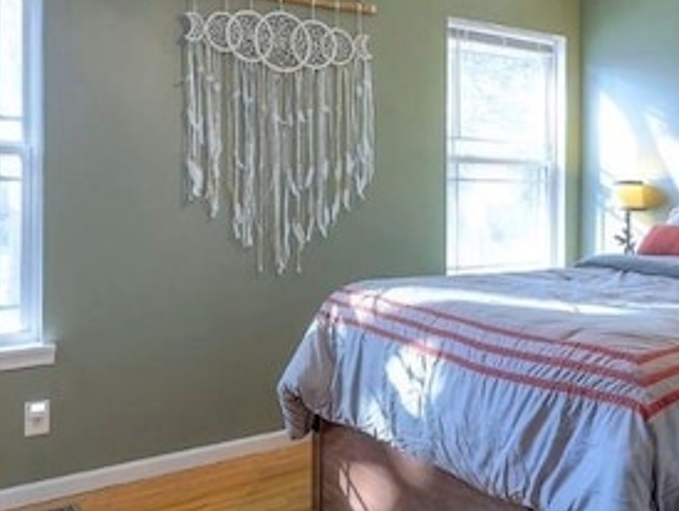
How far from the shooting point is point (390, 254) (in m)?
3.82

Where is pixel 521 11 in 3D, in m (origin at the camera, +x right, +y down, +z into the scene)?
(1.02, -1.37, 4.09)

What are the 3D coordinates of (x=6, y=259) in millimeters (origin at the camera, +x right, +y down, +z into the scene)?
(-1216, -4, 3121)

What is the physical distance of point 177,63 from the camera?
3262 mm

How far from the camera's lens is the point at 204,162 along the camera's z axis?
334cm

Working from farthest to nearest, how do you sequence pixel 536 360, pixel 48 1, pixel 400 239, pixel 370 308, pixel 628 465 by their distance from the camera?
1. pixel 400 239
2. pixel 48 1
3. pixel 370 308
4. pixel 536 360
5. pixel 628 465

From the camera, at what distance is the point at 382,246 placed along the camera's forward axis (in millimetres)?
3794

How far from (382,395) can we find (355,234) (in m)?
1.50

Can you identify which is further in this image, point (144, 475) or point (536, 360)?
point (144, 475)

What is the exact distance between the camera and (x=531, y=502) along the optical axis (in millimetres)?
1712

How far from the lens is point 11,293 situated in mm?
3139

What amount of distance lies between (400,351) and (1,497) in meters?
1.69

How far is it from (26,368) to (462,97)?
2359 millimetres

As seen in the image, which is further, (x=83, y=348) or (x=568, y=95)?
(x=568, y=95)

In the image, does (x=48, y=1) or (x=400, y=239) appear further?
(x=400, y=239)

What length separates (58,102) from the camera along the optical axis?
10.0 feet

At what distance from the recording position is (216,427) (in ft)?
11.4

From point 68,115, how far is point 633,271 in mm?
2289

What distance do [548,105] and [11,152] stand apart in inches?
109

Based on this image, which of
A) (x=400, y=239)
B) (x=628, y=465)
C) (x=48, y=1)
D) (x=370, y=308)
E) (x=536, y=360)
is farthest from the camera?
(x=400, y=239)

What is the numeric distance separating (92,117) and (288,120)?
2.63 ft

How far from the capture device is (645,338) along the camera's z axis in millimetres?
1709

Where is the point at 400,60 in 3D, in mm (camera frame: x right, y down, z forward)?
(311, -972, 3742)
